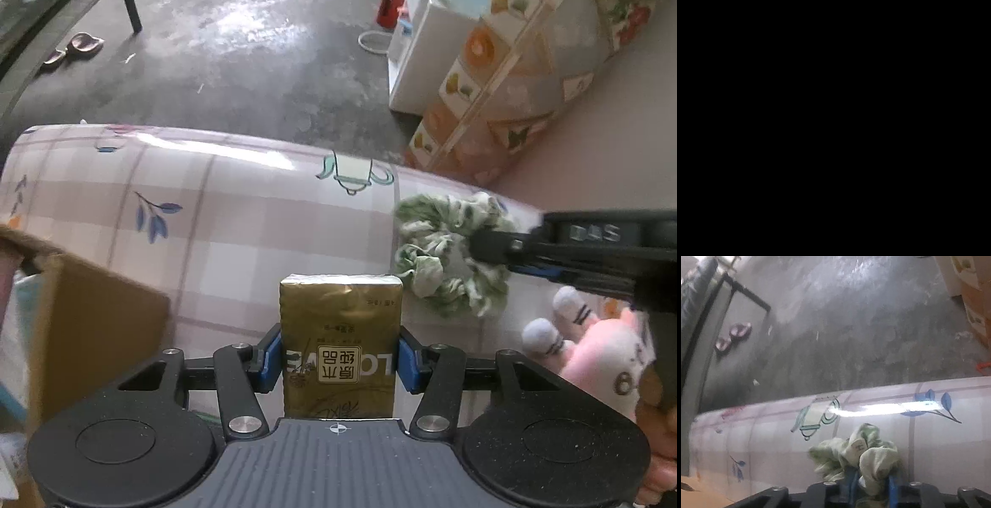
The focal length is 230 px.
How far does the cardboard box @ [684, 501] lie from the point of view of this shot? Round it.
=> about 0.23m
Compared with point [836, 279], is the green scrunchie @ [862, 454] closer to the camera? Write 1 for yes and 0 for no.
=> 1
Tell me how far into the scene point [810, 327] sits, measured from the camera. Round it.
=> about 1.02m
